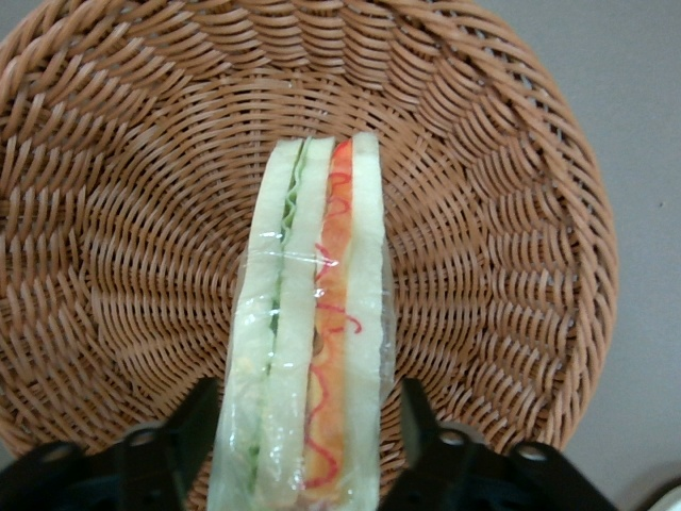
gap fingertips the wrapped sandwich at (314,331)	4 centimeters.
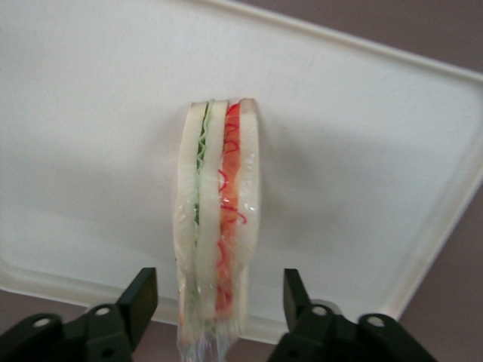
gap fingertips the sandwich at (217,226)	3 centimeters.
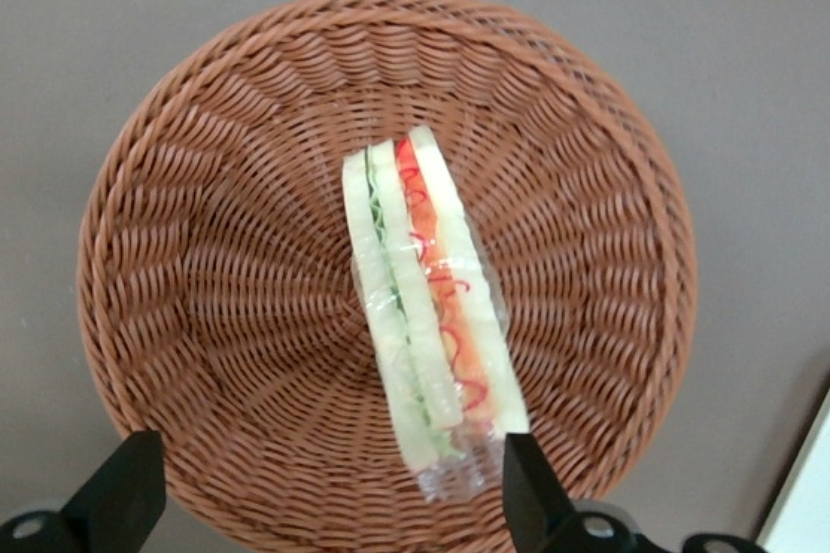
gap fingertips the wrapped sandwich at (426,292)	8 centimeters.
